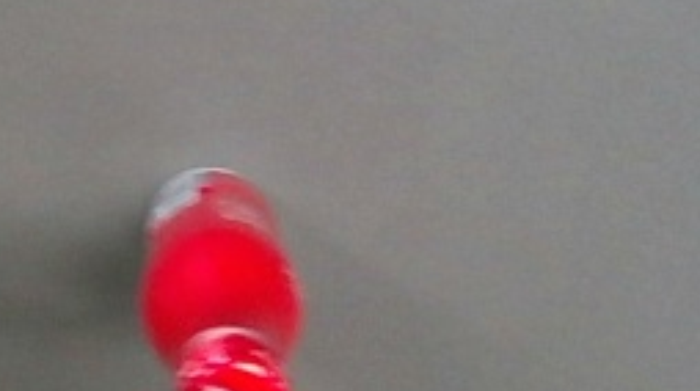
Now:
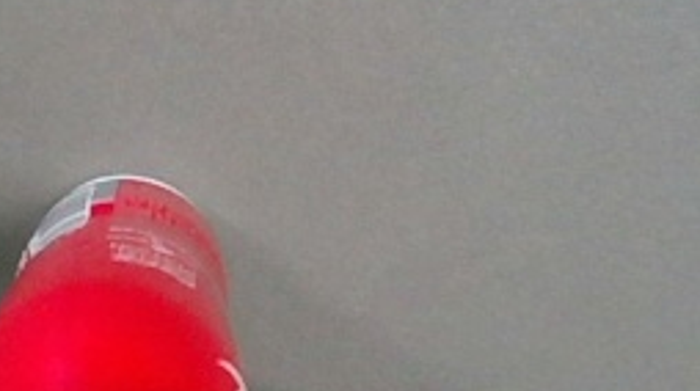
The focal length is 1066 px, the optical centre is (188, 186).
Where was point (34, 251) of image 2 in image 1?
[155, 225]
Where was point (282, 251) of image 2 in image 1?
[298, 224]
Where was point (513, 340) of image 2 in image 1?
[447, 277]
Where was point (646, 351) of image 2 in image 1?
[533, 283]
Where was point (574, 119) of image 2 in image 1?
[481, 137]
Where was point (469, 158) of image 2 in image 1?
[415, 162]
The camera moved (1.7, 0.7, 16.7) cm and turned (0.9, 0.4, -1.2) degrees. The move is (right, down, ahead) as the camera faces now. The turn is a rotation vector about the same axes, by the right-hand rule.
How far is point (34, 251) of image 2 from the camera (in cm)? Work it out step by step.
Same point in image 1: (155, 225)
Lens distortion: small
Corrected for the turn = (155, 225) rotated by (-0.9, -0.4, 1.2) degrees = (147, 241)
Parallax in x = 147 - 34 = 113 px
Pixels from centre = 147 - 188 = -41 px
Depth = (focal length × move right - pixels from centre × move ahead) / parallax = (1066 × 1.7 - (-41) × 16.7) / 113 = (1812.2 - (-684.7)) / 113 = 2496.9 / 113 = 22.1 cm
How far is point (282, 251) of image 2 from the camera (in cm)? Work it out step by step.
Same point in image 1: (298, 224)
Lens distortion: small
Corrected for the turn = (298, 224) rotated by (-0.9, -0.4, 1.2) degrees = (290, 243)
Parallax in x = 290 - 282 = 8 px, too small to triangulate
Depth ≈ 28.5 cm
